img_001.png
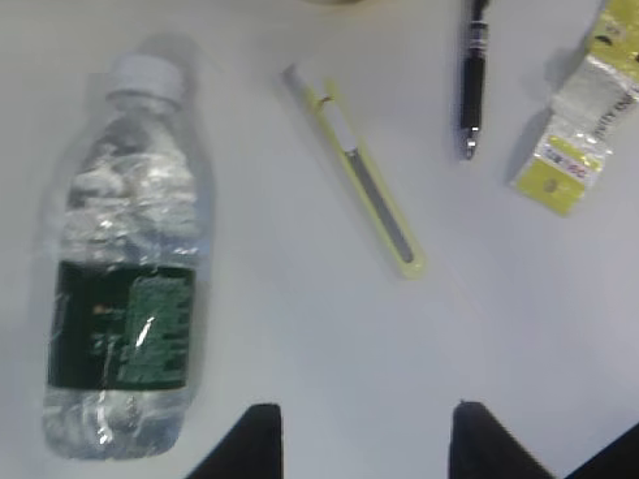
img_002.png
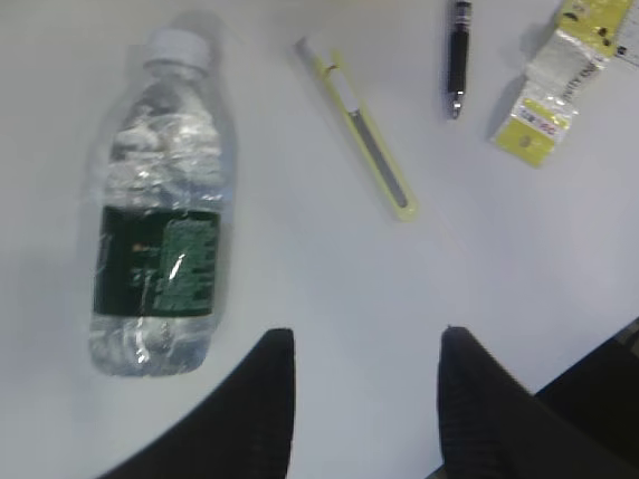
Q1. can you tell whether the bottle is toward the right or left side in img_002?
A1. left

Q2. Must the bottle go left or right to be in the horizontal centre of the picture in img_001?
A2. right

